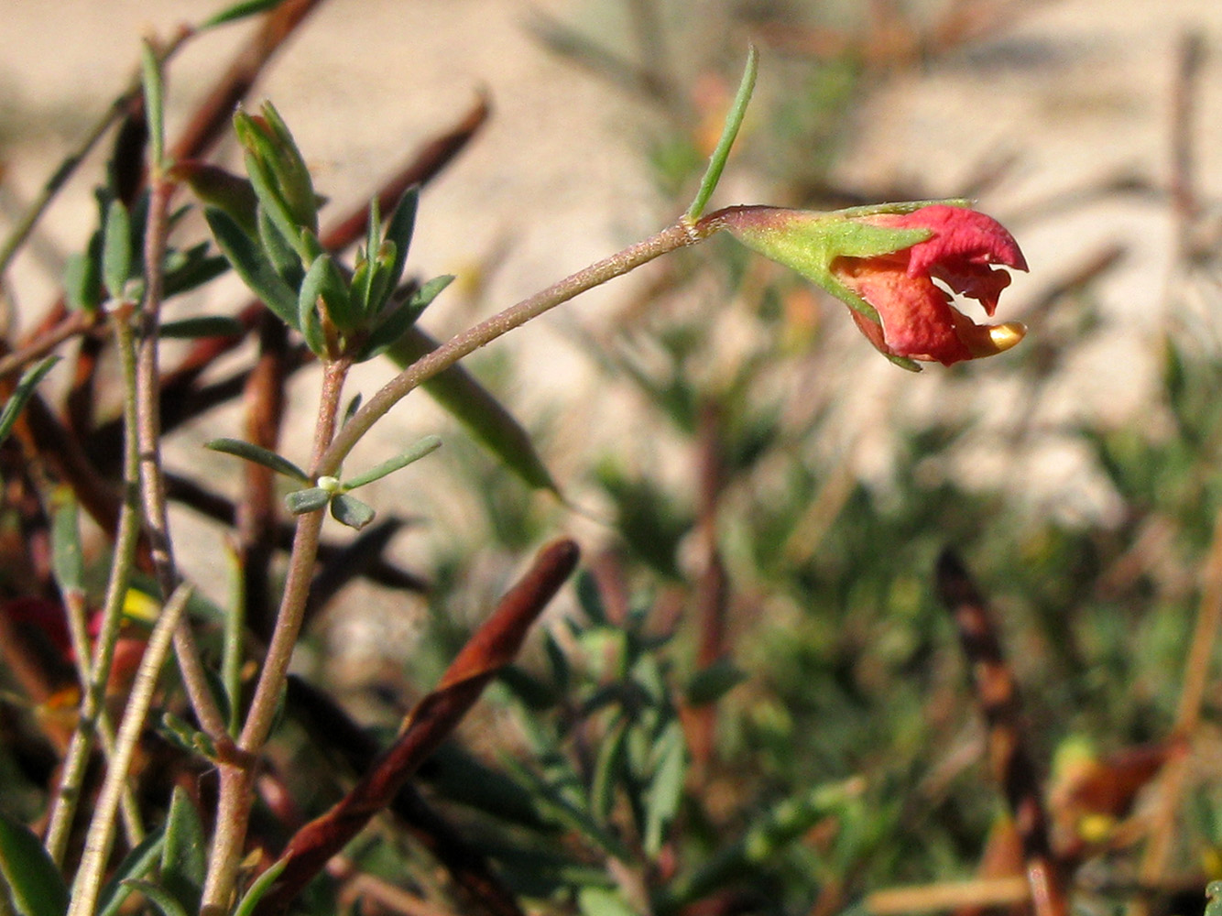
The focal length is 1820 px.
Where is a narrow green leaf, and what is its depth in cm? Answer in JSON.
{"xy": [726, 136], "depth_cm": 8.7}
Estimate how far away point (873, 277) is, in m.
0.092
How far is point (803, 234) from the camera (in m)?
0.091
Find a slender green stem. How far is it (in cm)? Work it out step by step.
Pixel: (150, 457)
Edges: (156, 179), (219, 746)
Apparent size = √((219 − 156)² + (746 − 179)²) = 570 px
True size ≈ 3.2 cm
Depth = focal length × true size ÷ apparent size = 1820 × 3.2 ÷ 570 = 10.2 cm
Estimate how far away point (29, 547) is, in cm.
13.0
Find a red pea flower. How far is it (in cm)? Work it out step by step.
Pixel: (897, 271)
Edges: (714, 215), (1021, 325)
Apparent size = √((1021 − 714)² + (325 − 215)²) = 326 px
True size ≈ 1.6 cm
Depth = focal length × true size ÷ apparent size = 1820 × 1.6 ÷ 326 = 8.9 cm
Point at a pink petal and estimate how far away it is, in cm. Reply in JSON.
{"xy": [955, 238], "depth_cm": 9.0}
